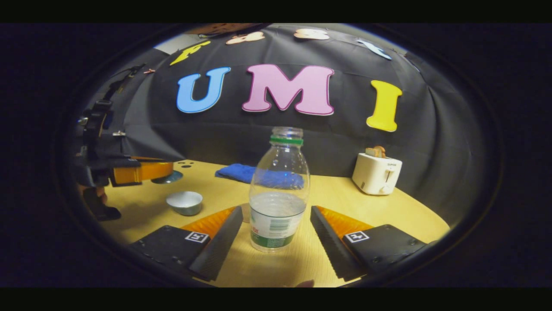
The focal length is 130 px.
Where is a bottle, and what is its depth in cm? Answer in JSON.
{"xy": [280, 182], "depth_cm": 13.0}
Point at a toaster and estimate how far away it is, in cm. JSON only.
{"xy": [376, 172], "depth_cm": 37.5}
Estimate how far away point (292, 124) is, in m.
0.518
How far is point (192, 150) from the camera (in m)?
0.641
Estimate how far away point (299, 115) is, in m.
0.493
